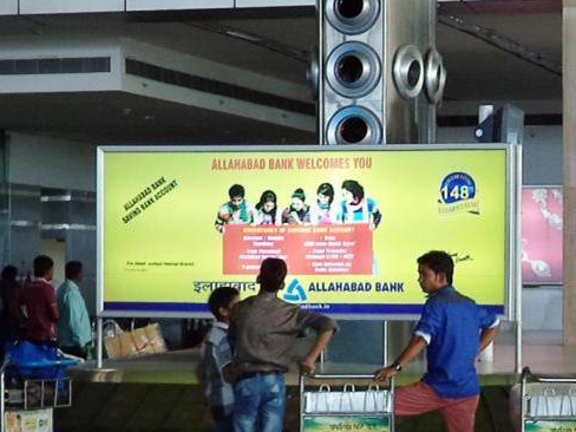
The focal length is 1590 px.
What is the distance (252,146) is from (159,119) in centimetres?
1472

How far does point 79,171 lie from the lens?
32483 millimetres

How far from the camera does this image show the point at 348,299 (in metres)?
13.0

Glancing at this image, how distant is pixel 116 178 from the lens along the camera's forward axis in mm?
13066

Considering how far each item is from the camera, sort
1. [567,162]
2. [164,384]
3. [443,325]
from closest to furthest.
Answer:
[443,325]
[164,384]
[567,162]

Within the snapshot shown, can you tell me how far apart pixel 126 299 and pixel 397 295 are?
7.31ft

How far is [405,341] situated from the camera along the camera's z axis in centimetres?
1454

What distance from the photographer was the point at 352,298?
511 inches

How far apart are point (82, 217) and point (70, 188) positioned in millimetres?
746

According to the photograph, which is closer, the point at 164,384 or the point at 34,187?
the point at 164,384

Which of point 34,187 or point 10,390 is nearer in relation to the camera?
point 10,390

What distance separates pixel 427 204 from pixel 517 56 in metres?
14.0

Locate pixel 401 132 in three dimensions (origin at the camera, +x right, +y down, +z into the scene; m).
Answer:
(1.03, -0.75, 14.36)

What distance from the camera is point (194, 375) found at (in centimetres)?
1275

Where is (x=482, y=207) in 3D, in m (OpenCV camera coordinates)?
(1.55, -0.07, 12.63)

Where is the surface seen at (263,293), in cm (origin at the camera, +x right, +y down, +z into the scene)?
(-14, 46, 943)

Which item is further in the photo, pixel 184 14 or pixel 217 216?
pixel 184 14

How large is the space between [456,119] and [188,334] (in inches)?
332

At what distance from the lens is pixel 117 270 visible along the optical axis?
1314cm

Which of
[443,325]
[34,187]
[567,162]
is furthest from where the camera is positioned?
[34,187]

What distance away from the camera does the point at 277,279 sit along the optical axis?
9435 mm

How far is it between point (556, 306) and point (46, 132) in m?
10.2

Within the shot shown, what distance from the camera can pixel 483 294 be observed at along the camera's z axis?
12.7 m
